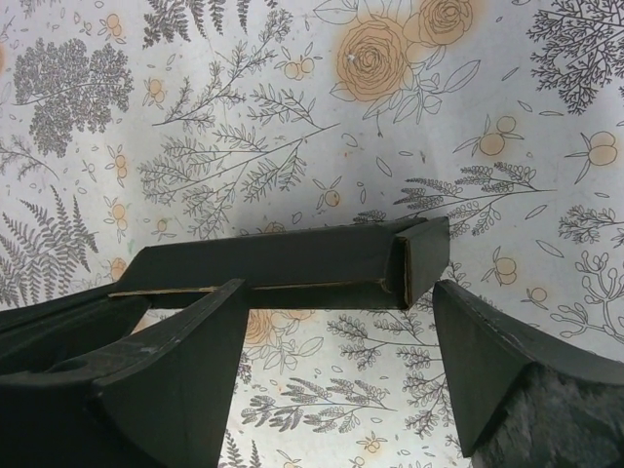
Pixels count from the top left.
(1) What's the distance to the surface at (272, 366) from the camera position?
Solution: 27 cm
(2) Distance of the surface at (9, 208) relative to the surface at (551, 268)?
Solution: 42 cm
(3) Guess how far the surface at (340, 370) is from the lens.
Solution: 25 cm
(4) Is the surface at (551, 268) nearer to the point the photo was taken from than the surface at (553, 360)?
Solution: no
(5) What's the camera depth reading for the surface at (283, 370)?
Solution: 27 cm
